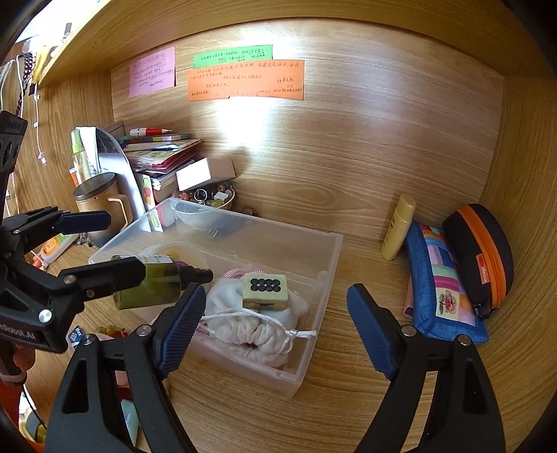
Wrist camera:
the mahjong tile seen at (265, 291) distance from viewpoint (cm):
16
the white drawstring pouch seen at (251, 324) distance from viewpoint (cm):
14
the yellow tube seen at (399, 227) distance from viewpoint (cm):
27
the point at (372, 179) distance from viewpoint (cm):
30
the point at (326, 81) distance from viewpoint (cm):
24
